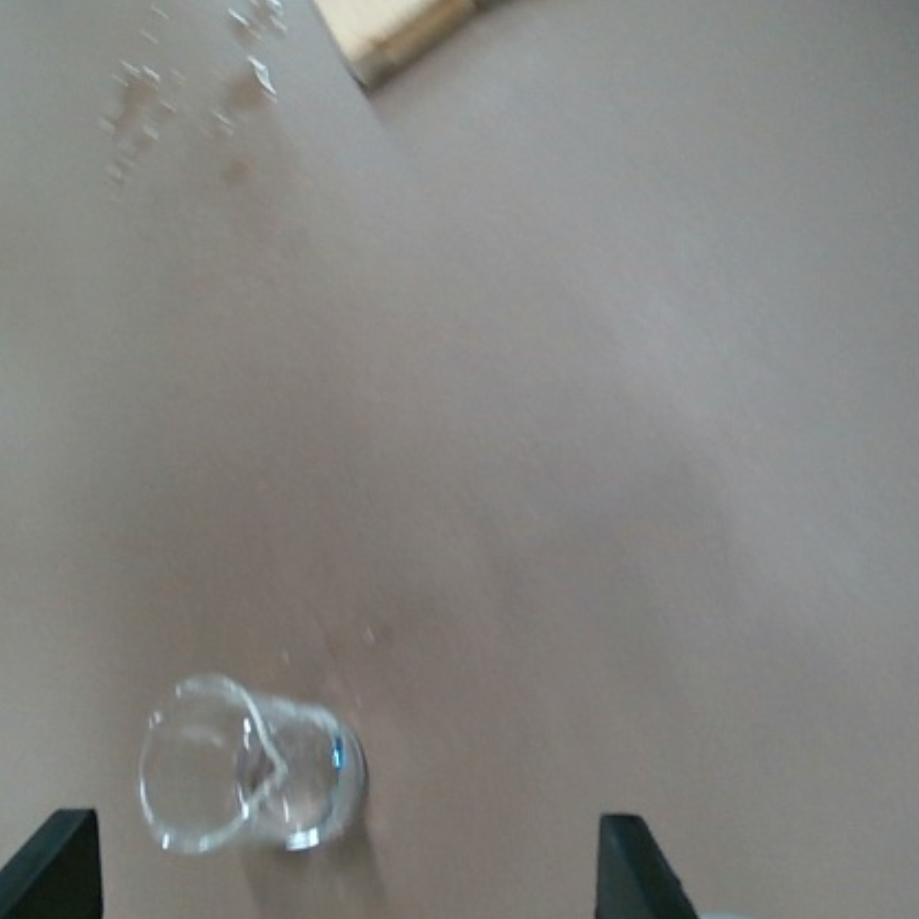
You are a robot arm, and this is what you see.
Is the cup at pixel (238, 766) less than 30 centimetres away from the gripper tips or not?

yep

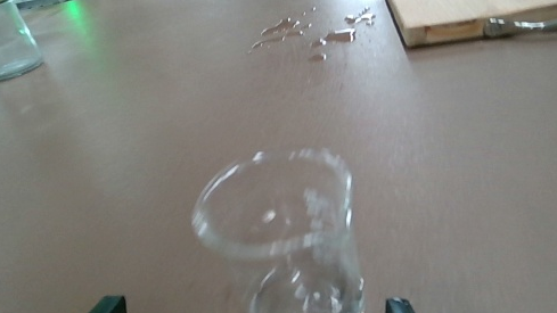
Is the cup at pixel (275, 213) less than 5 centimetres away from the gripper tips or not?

nope

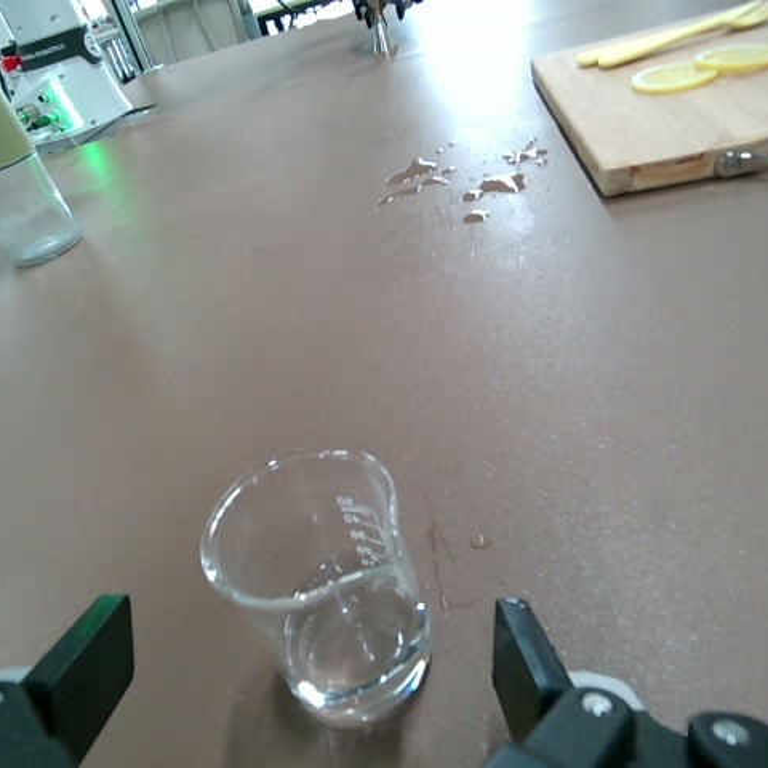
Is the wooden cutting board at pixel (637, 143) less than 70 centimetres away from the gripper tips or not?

yep

